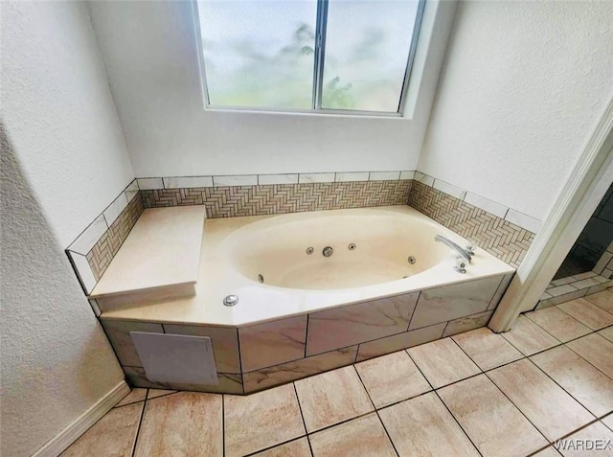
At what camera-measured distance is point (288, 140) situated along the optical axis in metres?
1.58

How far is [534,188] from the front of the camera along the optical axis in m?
1.24

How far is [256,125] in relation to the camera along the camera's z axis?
1491 mm

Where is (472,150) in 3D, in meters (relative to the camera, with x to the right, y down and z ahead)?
(1.04, -0.49, 1.51)

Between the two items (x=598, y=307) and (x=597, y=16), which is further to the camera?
(x=598, y=307)

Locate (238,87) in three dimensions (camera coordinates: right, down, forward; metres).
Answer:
(-0.41, -0.85, 1.46)

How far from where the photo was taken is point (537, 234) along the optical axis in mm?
1251

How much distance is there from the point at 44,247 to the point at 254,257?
1015 mm

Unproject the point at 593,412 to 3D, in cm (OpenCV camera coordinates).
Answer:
(132, 85, 112)

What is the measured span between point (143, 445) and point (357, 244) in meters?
1.64

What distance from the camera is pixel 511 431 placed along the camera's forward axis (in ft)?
3.42

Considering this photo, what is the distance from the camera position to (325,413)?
1076 mm

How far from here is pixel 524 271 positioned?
52.3 inches

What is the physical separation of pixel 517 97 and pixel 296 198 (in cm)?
137

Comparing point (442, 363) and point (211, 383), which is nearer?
point (211, 383)

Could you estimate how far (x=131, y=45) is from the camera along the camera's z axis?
3.87 ft

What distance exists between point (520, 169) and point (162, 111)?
1.96m

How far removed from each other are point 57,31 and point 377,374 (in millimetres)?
1966

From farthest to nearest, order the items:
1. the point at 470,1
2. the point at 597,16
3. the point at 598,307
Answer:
the point at 598,307 > the point at 470,1 > the point at 597,16

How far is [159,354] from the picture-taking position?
3.29ft

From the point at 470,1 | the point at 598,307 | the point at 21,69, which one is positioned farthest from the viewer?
the point at 598,307

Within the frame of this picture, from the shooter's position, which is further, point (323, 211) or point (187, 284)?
point (323, 211)

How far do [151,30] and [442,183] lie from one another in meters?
1.94
